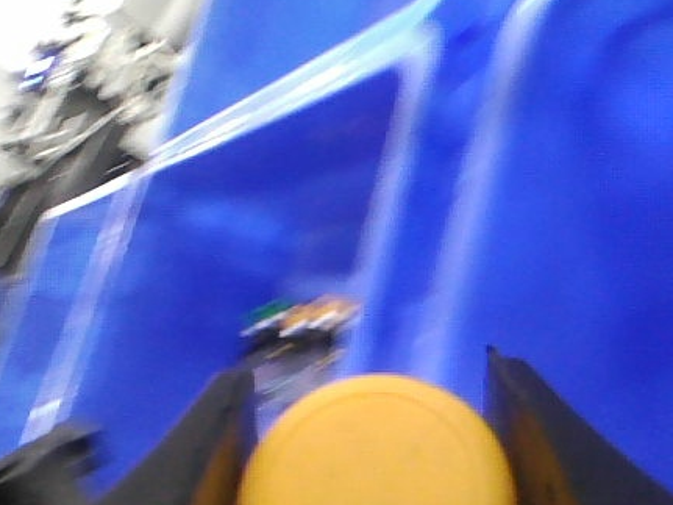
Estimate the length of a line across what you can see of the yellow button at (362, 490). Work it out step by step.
Physical size ~ 3.4 cm
Edges: (241, 490), (514, 490)
Size in pixels = 514 - 241 = 273 px
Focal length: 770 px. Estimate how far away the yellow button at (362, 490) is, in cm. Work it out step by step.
Distance = focal length * physical size / size in pixels = 770 * 3.4 / 273 = 9.6 cm
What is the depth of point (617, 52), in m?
0.27
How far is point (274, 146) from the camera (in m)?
0.49
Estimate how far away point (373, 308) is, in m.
0.28
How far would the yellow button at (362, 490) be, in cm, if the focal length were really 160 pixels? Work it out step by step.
Distance = focal length * physical size / size in pixels = 160 * 3.4 / 273 = 2.0 cm
